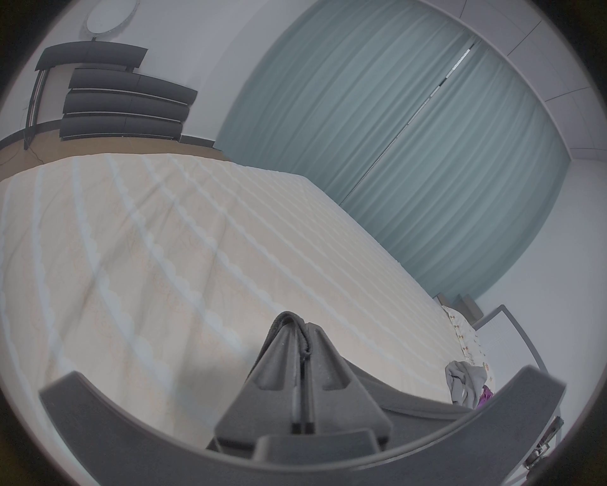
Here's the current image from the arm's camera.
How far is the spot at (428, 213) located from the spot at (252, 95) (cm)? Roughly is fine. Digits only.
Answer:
206
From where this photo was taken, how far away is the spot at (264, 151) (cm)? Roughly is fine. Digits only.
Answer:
150
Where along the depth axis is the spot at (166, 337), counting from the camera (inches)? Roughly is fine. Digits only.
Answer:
4
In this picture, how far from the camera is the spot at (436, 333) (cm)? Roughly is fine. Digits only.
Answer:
54
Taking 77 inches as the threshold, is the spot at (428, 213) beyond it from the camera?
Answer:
No.
